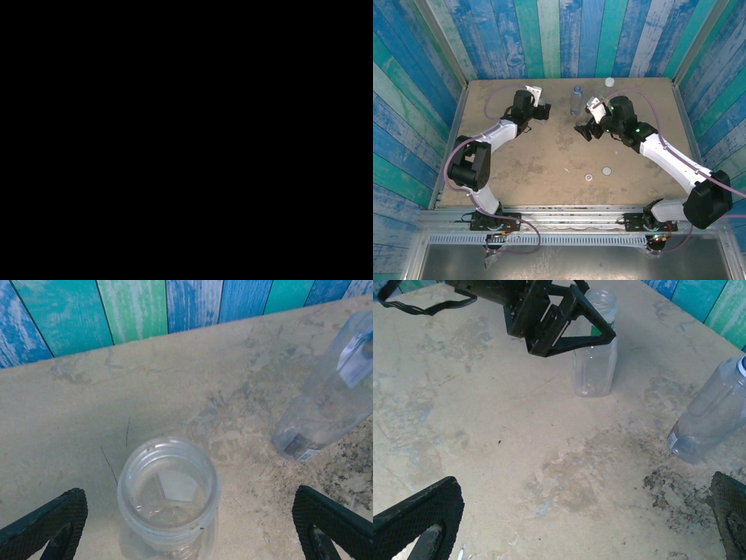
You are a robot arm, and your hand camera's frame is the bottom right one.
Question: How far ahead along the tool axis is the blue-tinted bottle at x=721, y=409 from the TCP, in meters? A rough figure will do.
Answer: 0.15

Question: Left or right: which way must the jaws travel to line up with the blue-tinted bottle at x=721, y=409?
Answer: right

